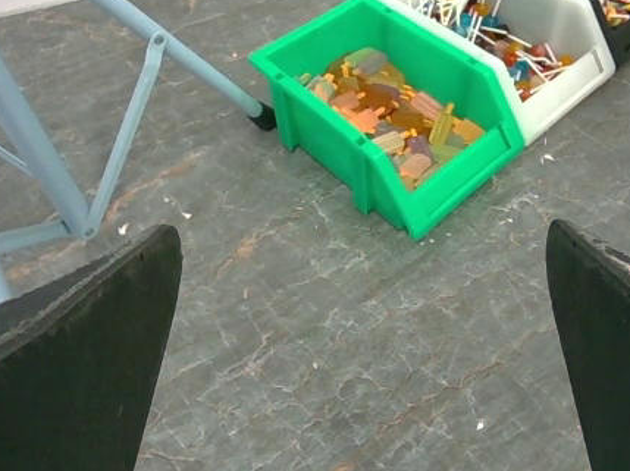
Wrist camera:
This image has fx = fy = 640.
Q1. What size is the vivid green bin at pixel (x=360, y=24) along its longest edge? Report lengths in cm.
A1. 18.4 centimetres

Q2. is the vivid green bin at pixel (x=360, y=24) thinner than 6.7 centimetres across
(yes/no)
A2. no

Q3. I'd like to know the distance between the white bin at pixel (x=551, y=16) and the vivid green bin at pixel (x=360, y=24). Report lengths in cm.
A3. 16.3 centimetres

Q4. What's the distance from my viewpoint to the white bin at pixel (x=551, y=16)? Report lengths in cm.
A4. 53.9 centimetres

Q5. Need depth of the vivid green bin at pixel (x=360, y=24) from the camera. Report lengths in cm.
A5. 52.8 centimetres

